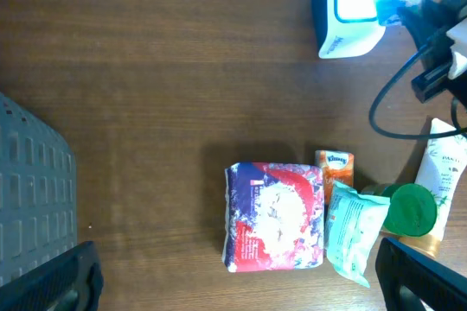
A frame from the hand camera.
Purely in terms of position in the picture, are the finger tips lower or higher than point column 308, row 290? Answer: Higher
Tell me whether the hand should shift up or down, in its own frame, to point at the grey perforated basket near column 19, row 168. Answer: Down
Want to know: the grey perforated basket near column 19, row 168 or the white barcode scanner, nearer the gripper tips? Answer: The grey perforated basket
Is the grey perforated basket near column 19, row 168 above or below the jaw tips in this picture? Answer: Above
